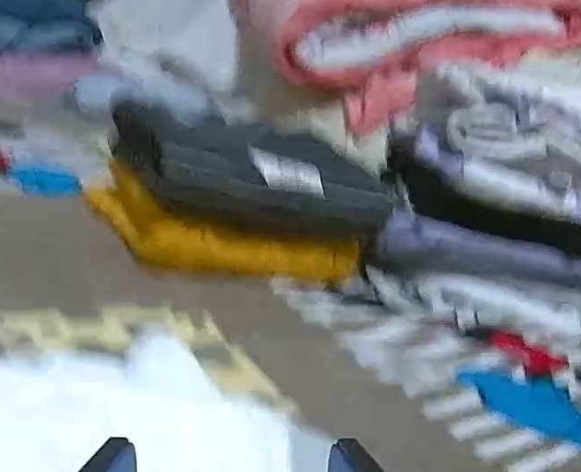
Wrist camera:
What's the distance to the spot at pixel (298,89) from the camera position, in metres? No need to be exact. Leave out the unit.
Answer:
1.05
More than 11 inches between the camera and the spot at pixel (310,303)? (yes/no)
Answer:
Yes.
